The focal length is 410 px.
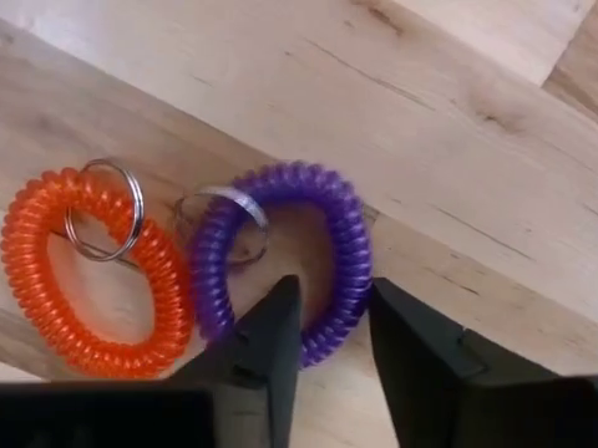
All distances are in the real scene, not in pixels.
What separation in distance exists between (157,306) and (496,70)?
0.273 ft

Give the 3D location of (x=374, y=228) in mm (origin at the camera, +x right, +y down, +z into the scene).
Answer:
(16, 1, 84)

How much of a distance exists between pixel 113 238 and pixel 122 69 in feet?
0.112

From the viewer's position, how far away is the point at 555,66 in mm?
75

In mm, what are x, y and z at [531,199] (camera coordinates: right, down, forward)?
(48, -5, 82)

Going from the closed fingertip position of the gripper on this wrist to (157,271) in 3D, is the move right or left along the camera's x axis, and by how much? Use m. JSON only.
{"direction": "left", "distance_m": 0.041}

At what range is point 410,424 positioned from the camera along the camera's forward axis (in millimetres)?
74

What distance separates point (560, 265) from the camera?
0.284 ft

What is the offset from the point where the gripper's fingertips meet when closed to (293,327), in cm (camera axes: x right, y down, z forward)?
(-1.2, 0.2, -2.9)

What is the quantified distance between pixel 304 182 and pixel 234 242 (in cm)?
2.1

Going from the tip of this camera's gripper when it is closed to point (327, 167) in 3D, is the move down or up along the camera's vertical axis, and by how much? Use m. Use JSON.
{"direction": "up", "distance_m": 0.030}

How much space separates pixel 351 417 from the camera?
9.9 cm

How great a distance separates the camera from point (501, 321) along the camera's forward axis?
0.090m

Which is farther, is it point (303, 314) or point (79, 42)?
point (303, 314)

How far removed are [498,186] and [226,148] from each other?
0.055 metres

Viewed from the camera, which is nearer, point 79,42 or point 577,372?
point 79,42

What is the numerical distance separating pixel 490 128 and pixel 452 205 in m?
0.016

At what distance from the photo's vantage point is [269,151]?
0.260 feet

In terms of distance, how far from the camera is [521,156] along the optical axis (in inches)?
3.13

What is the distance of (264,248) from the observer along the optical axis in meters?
0.089

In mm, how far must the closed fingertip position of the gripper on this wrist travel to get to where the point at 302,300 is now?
20

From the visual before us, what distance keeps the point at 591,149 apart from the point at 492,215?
0.074ft

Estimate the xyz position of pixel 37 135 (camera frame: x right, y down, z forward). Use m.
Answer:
(-0.050, -0.017, 0.077)

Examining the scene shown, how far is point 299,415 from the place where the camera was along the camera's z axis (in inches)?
3.88
